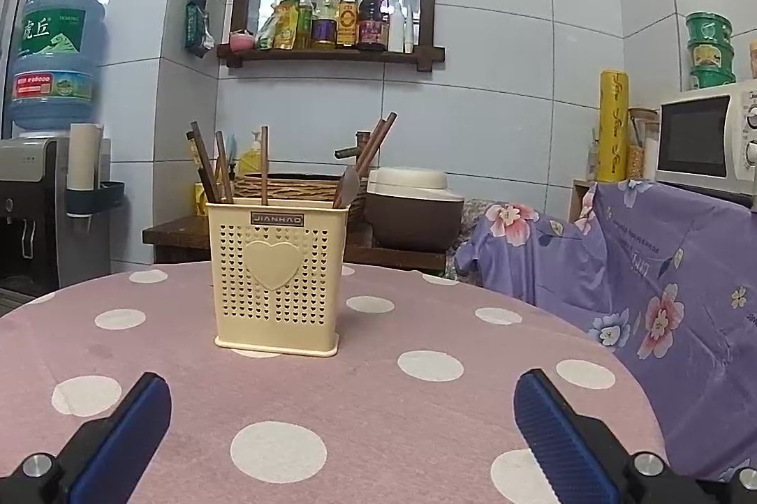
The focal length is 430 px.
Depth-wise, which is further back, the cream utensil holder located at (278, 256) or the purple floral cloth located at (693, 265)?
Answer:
The purple floral cloth.
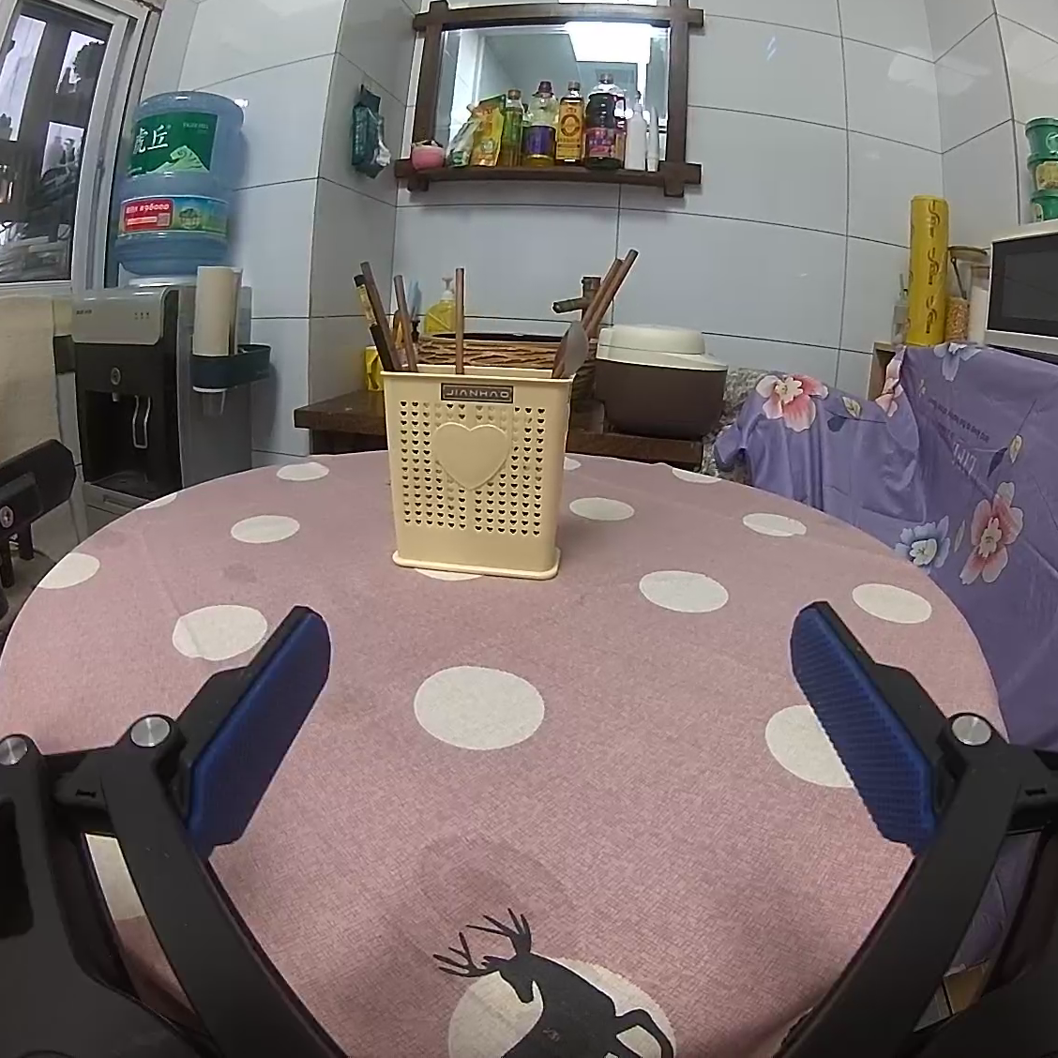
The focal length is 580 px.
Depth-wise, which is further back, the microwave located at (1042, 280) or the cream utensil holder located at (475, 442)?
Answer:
The microwave.
